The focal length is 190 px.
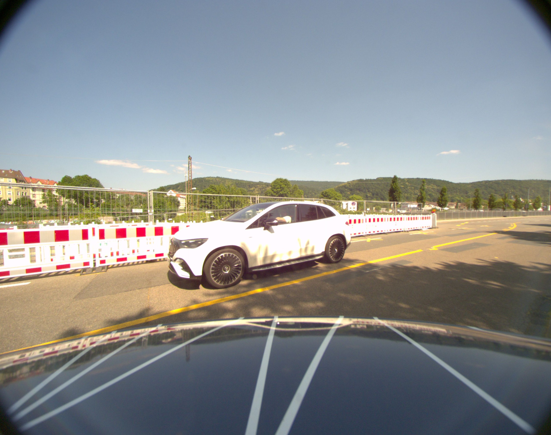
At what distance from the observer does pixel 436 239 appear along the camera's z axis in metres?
10.3

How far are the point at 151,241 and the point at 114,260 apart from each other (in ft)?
3.80

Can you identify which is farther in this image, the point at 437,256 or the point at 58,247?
the point at 437,256

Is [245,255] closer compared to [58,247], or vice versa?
[245,255]

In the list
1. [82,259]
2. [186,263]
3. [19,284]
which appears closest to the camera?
[186,263]

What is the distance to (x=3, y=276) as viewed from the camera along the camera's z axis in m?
3.95

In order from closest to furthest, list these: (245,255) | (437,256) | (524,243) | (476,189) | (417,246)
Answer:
(245,255) → (437,256) → (417,246) → (524,243) → (476,189)

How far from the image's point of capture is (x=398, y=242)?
9.09 metres

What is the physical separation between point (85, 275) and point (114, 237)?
1.16 meters

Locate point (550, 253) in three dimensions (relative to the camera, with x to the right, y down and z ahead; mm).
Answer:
(10372, 1276, 7325)

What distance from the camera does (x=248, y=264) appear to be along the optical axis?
147 inches

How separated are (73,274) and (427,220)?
60.7 feet

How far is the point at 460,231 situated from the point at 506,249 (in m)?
6.70

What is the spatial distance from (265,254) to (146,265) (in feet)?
11.3

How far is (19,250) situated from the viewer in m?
3.73

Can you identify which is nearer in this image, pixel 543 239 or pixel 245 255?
pixel 245 255

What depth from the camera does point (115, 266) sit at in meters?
4.63

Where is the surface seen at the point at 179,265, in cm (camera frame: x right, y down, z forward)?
(-166, 79, 329)

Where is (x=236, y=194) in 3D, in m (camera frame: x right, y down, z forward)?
(-5.02, -3.14, 24.12)

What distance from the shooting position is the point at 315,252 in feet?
15.3

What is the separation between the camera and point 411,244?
8663mm

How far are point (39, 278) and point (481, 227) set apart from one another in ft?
83.0

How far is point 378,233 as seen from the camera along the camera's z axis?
1118cm
